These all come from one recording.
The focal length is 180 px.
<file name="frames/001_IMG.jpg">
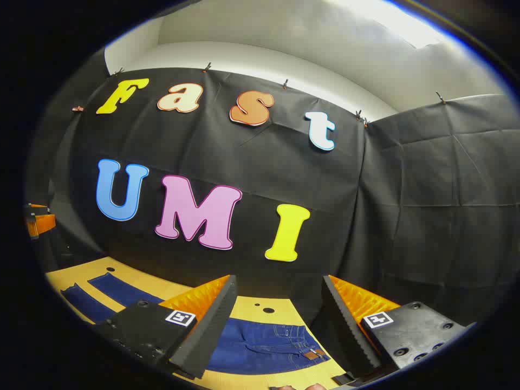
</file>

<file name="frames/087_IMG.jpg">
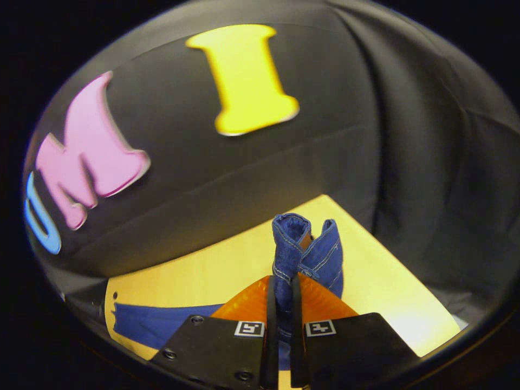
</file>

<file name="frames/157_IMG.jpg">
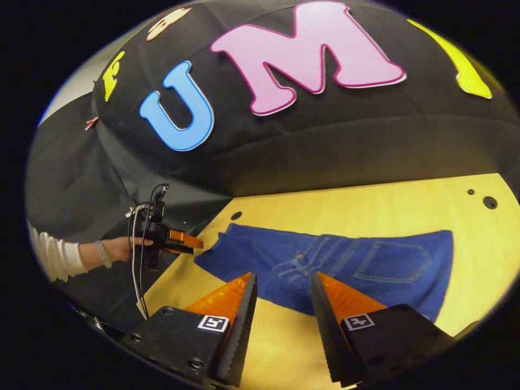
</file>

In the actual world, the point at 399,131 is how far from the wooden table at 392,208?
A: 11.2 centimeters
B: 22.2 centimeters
B: 22.2 centimeters
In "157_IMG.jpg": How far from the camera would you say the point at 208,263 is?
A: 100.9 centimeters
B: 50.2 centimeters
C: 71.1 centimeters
B: 50.2 centimeters
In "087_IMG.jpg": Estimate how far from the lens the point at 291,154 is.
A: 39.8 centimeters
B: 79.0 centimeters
A: 39.8 centimeters
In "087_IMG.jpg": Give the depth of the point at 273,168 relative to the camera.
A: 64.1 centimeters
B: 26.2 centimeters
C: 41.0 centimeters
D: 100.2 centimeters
C: 41.0 centimeters
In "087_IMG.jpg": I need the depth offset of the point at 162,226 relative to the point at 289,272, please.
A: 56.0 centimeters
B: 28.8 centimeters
B: 28.8 centimeters
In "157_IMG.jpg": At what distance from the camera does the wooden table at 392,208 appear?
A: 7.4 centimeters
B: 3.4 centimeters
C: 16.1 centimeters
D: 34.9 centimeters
D: 34.9 centimeters
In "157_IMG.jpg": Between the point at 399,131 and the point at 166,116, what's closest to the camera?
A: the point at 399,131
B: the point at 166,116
A: the point at 399,131
